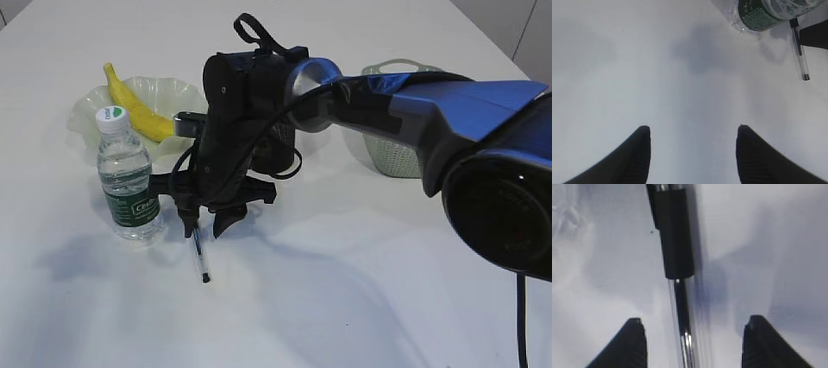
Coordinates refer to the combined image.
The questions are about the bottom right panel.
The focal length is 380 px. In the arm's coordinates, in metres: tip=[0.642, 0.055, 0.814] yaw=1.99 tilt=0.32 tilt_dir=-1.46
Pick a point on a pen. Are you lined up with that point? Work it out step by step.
Pen: pixel (674, 231)
Where the gripper would land: (705, 301)
Gap right in the image ≈ -0.010 m
Gap up in the image ≈ 0.027 m
Image right, in the arm's axes = (cos(yaw), sin(yaw)) = (cos(1.99), sin(1.99)) = (-0.407, 0.913)
Image up, in the arm's axes = (-sin(yaw), cos(yaw)) = (-0.913, -0.407)
Move = gap right · image right + gap up · image up = -0.010 · (-0.407, 0.913) + 0.027 · (-0.913, -0.407) = (-0.021, -0.020) m
Target = tip + move = (0.642, 0.055) + (-0.021, -0.020) = (0.621, 0.035) m
Distance to move = √((-0.021)² + (-0.020)²) = 0.029 m
Lined up (within 0.02 m)? 0.029 ≥ 0.02, so no
